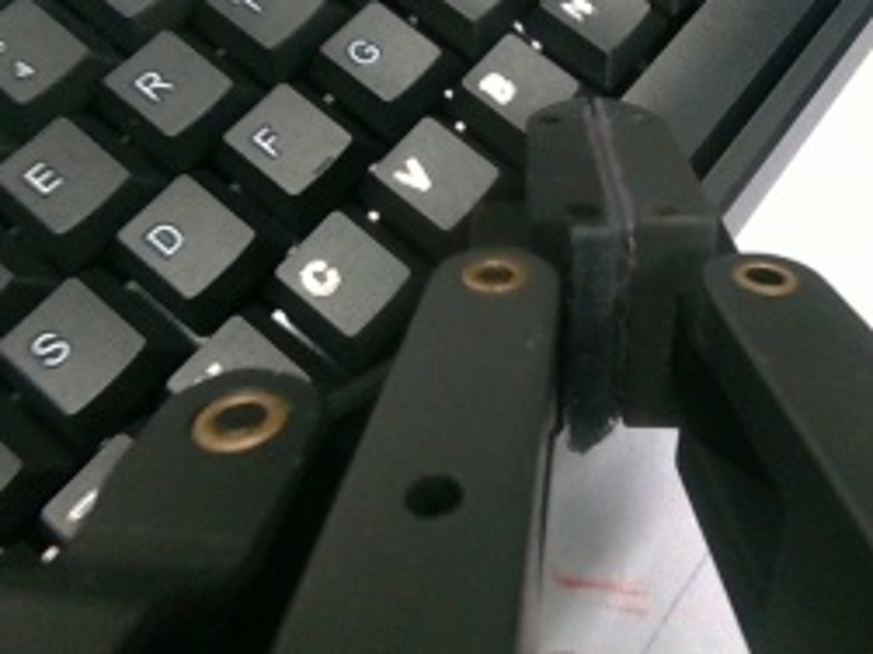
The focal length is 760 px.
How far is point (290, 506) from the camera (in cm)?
5.7
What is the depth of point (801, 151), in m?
0.13
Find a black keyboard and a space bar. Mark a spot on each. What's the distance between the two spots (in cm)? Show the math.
Black keyboard: at (186, 64), depth ≈ 10.8 cm
Space bar: at (707, 81), depth ≈ 11.7 cm
Gap in the image plane ≈ 7.7 cm
Depth gap = 11.7 - 10.8 = 0.9 cm
Straight-line distance = √(gap in the image plane² + depth gap²) = √(7.7² + 0.9²) = 7.8 cm
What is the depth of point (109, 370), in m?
0.09
